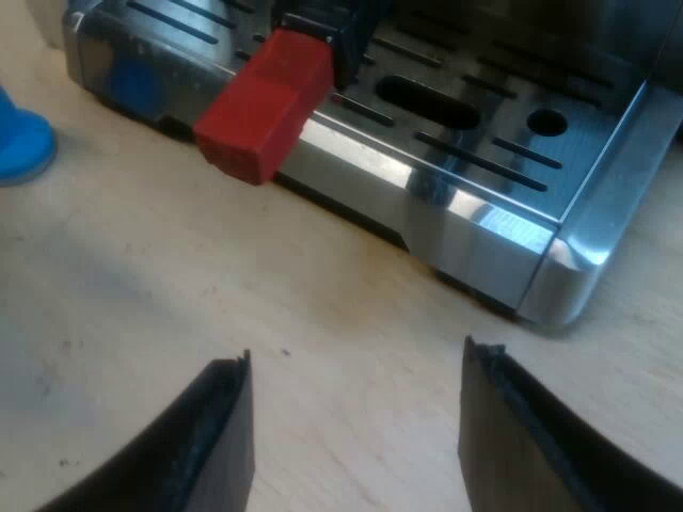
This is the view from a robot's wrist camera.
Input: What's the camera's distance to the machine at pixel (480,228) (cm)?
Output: 29.0 centimetres.
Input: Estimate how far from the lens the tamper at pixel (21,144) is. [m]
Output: 0.364 metres.
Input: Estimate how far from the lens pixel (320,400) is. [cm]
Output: 29.8 centimetres.
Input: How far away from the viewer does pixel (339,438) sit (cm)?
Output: 28.8 centimetres.
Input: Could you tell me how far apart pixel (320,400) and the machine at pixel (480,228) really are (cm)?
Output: 10.6 centimetres.
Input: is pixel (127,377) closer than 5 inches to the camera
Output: No.
